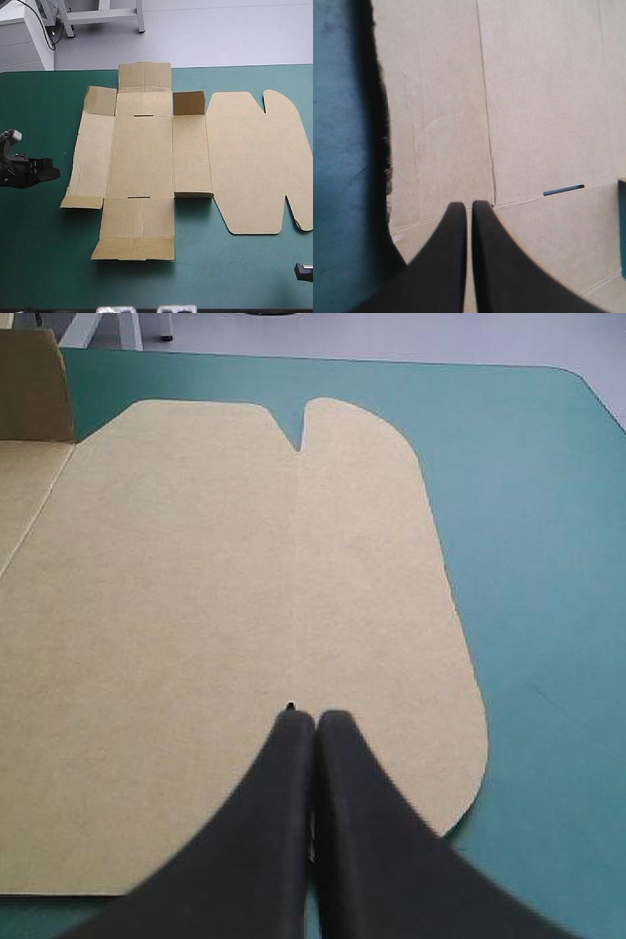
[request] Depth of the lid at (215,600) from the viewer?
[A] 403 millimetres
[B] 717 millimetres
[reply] [A] 403 millimetres
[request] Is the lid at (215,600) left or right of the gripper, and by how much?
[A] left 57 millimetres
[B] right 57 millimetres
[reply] [A] left 57 millimetres
